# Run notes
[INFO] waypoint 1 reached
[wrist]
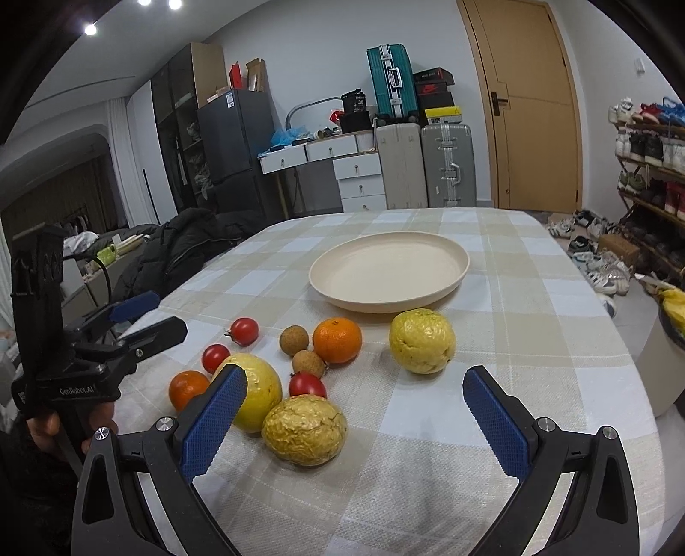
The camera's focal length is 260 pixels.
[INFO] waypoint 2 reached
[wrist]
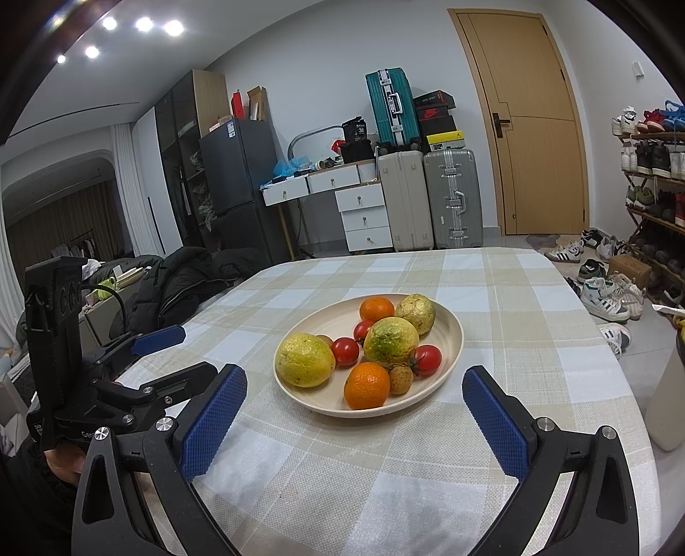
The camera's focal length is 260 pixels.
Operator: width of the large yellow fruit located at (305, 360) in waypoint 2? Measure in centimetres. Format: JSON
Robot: {"answer_cm": 5.6}
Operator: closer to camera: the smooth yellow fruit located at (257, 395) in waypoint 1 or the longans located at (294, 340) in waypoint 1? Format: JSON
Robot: {"answer": "smooth yellow fruit"}
